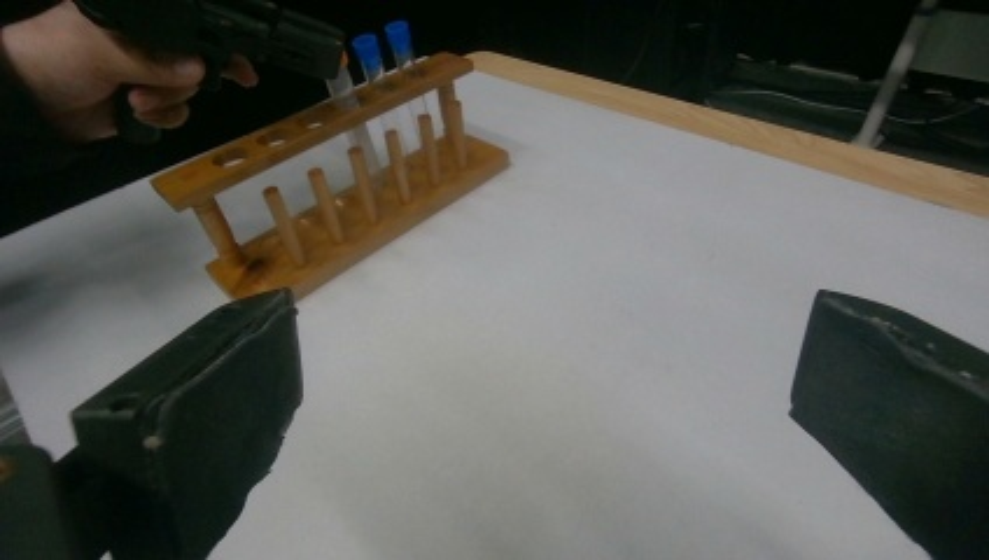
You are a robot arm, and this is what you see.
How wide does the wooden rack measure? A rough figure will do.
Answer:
0.11 m
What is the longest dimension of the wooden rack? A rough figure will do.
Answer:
0.20 m
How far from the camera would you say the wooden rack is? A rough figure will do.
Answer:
0.35 m
